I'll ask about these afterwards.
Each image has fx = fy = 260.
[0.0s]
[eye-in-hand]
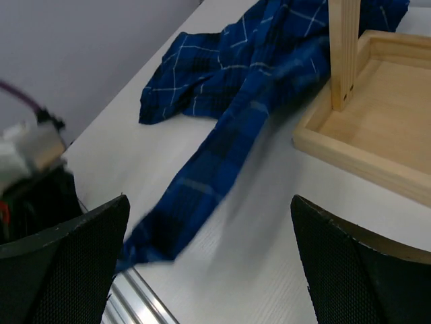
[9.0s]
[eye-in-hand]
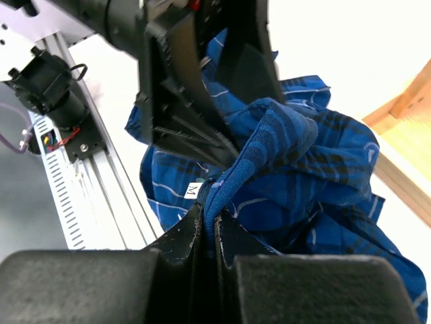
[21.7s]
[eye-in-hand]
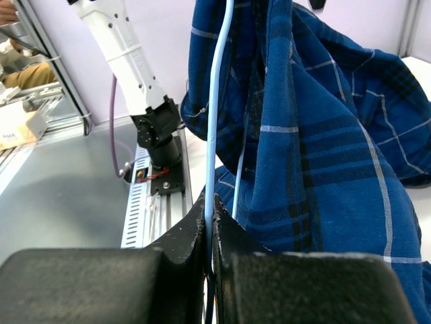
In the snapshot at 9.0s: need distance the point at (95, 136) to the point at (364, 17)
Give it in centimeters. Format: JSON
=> {"value_cm": 59.3}
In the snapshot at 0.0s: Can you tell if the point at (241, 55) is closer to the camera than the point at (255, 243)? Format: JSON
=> {"value": false}
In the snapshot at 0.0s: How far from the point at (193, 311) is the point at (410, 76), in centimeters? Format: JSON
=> {"value_cm": 50.6}
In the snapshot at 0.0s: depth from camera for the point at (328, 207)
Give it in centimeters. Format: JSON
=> {"value_cm": 38.4}
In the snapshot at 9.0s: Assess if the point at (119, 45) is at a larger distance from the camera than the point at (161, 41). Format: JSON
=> {"value": true}
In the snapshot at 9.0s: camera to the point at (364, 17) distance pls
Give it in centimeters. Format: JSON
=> {"value_cm": 54.3}
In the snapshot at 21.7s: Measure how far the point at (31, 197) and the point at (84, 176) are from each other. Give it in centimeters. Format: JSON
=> {"value_cm": 12.3}
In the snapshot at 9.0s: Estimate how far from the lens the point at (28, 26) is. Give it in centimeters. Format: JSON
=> {"value_cm": 63.1}
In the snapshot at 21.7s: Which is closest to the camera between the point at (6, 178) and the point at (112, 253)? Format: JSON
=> {"value": "point at (112, 253)"}
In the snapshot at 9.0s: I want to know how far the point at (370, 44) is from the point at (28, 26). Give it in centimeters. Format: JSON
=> {"value_cm": 77.0}
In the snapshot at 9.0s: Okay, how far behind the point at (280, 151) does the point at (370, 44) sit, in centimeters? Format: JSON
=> {"value_cm": 37.4}
